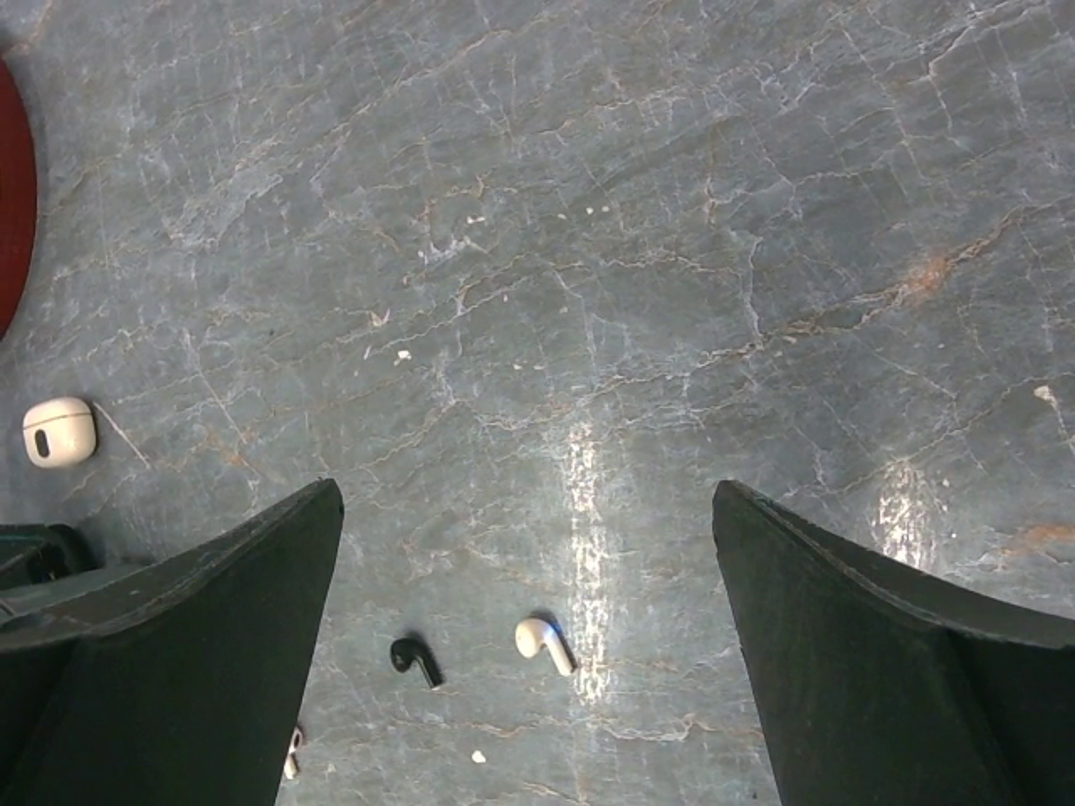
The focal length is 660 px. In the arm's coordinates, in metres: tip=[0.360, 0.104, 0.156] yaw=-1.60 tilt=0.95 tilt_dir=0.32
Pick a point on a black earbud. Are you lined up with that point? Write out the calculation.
Black earbud: pixel (409, 650)
Where the gripper would land, going straight down: (672, 455)
Gap right in the picture ≈ -0.132 m
Gap up in the picture ≈ -0.102 m
Picture right, in the arm's axes = (cos(yaw), sin(yaw)) = (cos(-1.60), sin(-1.60)) = (-0.029, -1.000)
Picture up, in the arm's axes = (-sin(yaw), cos(yaw)) = (1.000, -0.029)
Move = gap right * picture right + gap up * picture up = -0.132 * (-0.029, -1.000) + (-0.102) * (1.000, -0.029) = (-0.098, 0.135) m
Target = tip + move = (0.360, 0.104) + (-0.098, 0.135) = (0.262, 0.239) m
Distance to move = sqrt((-0.098)^2 + 0.135^2) = 0.167 m
Lined up (within 0.02 m)? 0.167 >= 0.02, so no
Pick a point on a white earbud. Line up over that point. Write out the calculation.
White earbud: pixel (534, 633)
Where the gripper would land, going straight down: (672, 455)
Gap right in the picture ≈ -0.062 m
Gap up in the picture ≈ -0.083 m
Picture right, in the arm's axes = (cos(yaw), sin(yaw)) = (cos(-1.60), sin(-1.60)) = (-0.029, -1.000)
Picture up, in the arm's axes = (-sin(yaw), cos(yaw)) = (1.000, -0.029)
Move = gap right * picture right + gap up * picture up = -0.062 * (-0.029, -1.000) + (-0.083) * (1.000, -0.029) = (-0.081, 0.064) m
Target = tip + move = (0.360, 0.104) + (-0.081, 0.064) = (0.279, 0.168) m
Distance to move = sqrt((-0.081)^2 + 0.064^2) = 0.103 m
Lined up already (within 0.02 m)? 0.103 >= 0.02, so no
